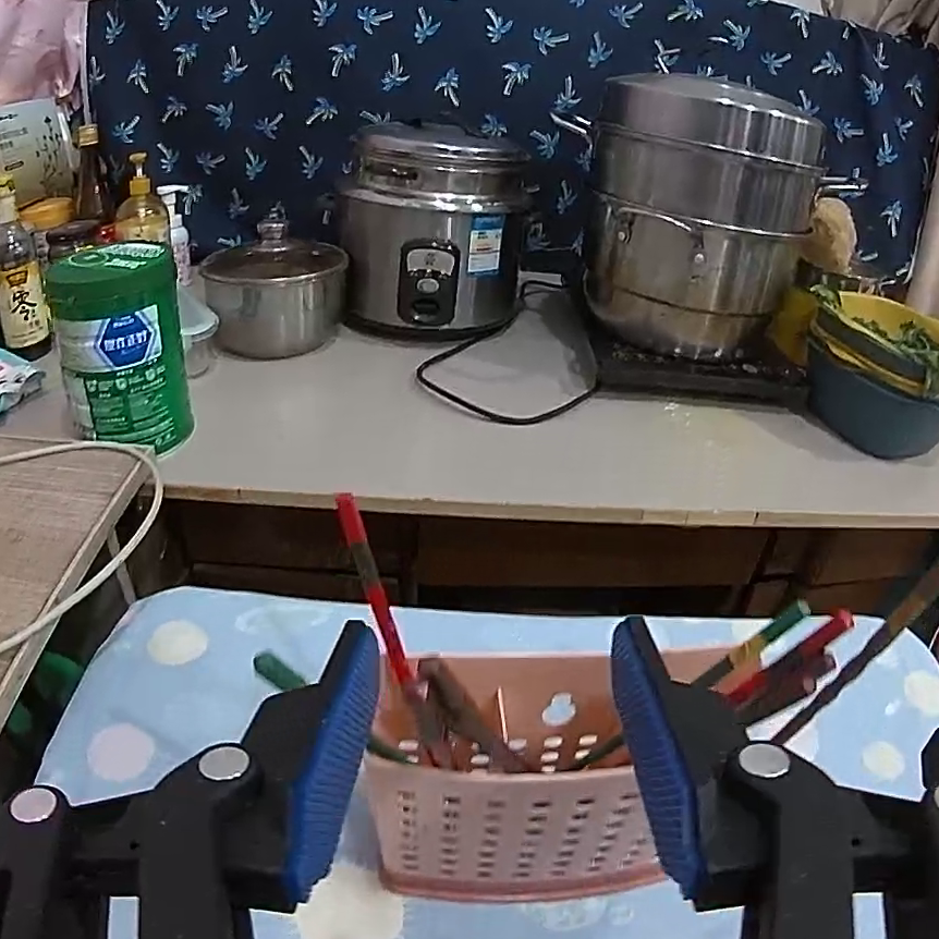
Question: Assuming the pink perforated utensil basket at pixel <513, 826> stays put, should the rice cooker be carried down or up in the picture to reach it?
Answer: Down.

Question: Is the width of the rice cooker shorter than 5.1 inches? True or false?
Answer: False.

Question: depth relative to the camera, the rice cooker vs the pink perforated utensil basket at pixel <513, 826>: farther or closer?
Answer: Farther.

